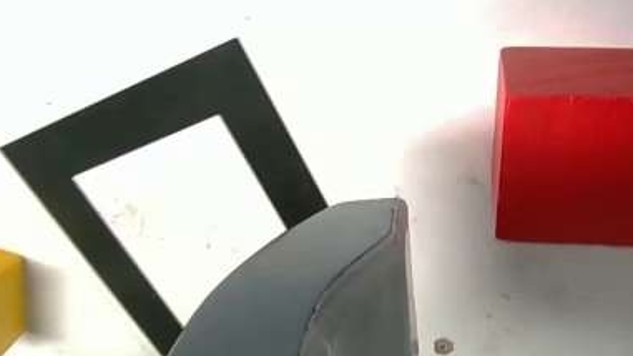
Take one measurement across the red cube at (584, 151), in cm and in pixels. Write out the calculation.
True size ≈ 5.3 cm
Endpoints: (580, 243), (590, 48)
Apparent size = √((590 − 580)² + (243 − 48)²) = 195 px
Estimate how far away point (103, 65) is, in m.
0.199
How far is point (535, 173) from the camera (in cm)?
16.0
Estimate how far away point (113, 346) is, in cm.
26.6
